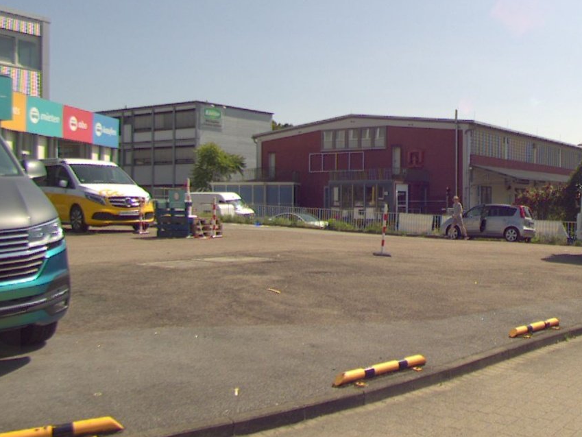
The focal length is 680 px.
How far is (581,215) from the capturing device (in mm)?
15641

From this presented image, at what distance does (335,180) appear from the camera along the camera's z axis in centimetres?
5026

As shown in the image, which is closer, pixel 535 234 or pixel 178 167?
pixel 535 234

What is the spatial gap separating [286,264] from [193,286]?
2117 millimetres

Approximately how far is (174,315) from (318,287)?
215 cm

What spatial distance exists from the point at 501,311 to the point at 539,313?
1.58 ft

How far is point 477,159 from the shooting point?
49.2 meters

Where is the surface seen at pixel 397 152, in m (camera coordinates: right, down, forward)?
(8.37, -4.98, 52.66)

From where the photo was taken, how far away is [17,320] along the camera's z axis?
15.9 feet

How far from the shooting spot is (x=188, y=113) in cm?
6849

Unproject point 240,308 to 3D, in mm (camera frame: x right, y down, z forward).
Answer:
(-494, 874, 7109)

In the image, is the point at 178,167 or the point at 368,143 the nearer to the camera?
the point at 368,143

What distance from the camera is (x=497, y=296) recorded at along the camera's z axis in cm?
849

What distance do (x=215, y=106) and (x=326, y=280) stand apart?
62273mm

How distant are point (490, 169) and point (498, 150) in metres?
5.10

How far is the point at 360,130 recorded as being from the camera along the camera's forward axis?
54830 millimetres

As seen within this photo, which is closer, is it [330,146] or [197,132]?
[330,146]

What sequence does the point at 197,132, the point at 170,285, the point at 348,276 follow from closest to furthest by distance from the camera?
the point at 170,285 → the point at 348,276 → the point at 197,132

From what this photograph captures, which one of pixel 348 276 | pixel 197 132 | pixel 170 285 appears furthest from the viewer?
pixel 197 132

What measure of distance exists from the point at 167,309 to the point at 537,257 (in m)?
10.1

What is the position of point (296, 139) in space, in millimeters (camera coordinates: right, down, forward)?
(537, -6519, 59281)

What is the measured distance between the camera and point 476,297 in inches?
326

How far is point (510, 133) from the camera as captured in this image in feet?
176
